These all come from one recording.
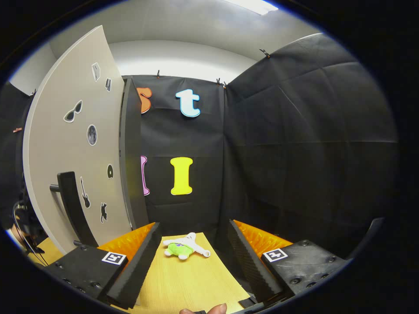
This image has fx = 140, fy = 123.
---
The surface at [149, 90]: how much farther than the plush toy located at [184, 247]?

308 mm farther.

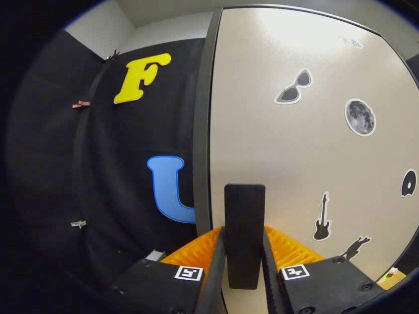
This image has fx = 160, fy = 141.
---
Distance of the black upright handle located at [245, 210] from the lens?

The camera is 114 mm from the black upright handle located at [245, 210].

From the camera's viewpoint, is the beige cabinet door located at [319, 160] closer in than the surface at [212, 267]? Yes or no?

no

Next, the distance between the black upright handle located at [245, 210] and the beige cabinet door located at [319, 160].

Roughly 89 mm in a straight line.

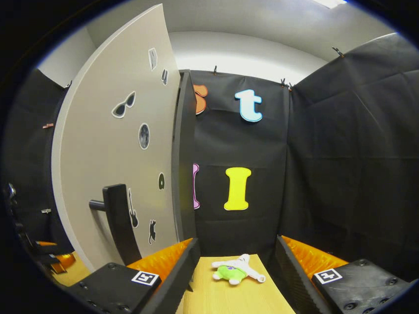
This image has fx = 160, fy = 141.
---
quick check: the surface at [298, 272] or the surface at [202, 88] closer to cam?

It's the surface at [298, 272].

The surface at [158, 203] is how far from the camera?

The camera is 299 mm from the surface at [158, 203].

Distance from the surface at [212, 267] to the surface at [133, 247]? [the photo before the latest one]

About 839 mm apart.

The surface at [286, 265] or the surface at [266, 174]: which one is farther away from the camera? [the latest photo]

The surface at [266, 174] is the farther one.

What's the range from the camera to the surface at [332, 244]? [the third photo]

Close to 477 mm.

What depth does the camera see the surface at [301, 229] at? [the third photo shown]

Depth: 780 mm.

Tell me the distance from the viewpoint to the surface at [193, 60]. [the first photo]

Close to 1054 mm.

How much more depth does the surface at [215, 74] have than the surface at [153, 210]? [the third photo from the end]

Estimated 241 mm.

